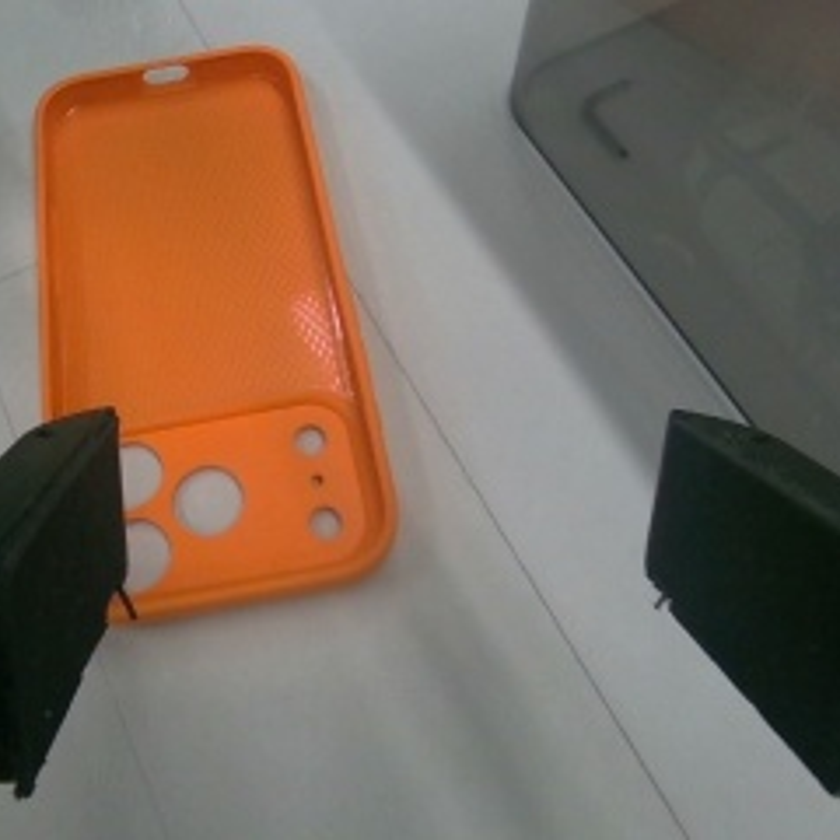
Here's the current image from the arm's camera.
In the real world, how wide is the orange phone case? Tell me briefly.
To grasp the orange phone case, the gripper must open about 0.076 m.

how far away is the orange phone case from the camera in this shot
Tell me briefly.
The camera is separated from the orange phone case by 0.195 m.

